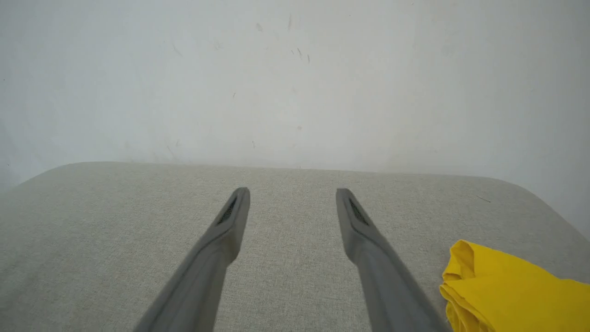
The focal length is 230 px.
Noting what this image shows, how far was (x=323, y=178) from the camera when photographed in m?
0.425

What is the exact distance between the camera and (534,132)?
0.459 meters

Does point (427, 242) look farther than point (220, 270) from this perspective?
Yes

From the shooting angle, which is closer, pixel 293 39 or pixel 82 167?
pixel 293 39

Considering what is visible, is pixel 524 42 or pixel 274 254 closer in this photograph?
pixel 274 254

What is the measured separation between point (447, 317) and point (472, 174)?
462mm

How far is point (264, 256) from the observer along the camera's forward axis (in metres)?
0.262

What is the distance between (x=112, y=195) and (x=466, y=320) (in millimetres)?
510

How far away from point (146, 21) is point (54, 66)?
14.05 inches

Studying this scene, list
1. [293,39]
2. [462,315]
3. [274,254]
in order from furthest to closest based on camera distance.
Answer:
[293,39] → [274,254] → [462,315]

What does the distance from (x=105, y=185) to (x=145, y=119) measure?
263 mm

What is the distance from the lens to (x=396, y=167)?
22.09 inches

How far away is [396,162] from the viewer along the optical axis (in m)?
0.555

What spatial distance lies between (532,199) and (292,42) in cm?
52.1

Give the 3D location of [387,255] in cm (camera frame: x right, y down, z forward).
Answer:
(2.9, 2.7, 6.8)

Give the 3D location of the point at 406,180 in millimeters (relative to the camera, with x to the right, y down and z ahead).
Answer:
(207, 29, 411)

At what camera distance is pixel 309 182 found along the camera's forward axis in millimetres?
406

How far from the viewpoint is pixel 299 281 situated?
0.235 meters

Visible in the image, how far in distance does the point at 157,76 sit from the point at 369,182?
55.7cm

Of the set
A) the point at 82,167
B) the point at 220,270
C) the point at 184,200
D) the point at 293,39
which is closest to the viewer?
the point at 220,270

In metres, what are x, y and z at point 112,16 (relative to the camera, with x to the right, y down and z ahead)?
(-0.413, -0.341, 0.500)

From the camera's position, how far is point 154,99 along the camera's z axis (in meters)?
0.594

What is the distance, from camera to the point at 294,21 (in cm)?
44.0
